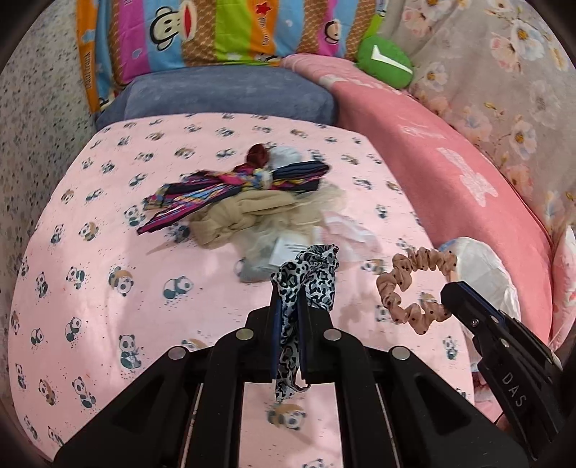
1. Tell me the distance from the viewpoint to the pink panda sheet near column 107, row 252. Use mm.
202 millimeters
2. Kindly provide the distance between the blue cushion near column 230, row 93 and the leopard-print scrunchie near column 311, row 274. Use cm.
62.2 centimeters
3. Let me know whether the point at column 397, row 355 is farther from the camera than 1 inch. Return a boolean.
true
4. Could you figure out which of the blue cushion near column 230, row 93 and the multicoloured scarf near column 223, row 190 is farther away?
the blue cushion
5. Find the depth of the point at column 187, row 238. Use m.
0.240 meters
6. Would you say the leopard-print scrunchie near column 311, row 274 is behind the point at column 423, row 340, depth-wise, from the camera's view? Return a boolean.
false
